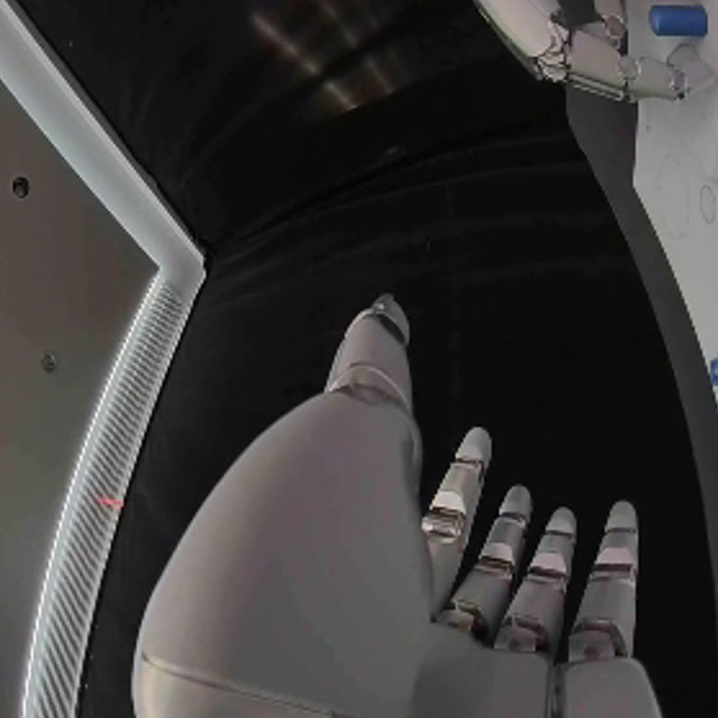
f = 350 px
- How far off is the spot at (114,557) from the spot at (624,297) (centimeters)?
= 172.7
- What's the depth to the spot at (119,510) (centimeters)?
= 116.9
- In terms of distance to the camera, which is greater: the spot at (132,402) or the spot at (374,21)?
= spot at (132,402)
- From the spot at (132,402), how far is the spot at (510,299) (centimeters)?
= 150.5
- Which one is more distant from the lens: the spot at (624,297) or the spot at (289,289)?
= spot at (289,289)
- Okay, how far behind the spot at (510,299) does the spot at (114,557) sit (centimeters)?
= 23.3
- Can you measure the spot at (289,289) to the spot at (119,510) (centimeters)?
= 99.4
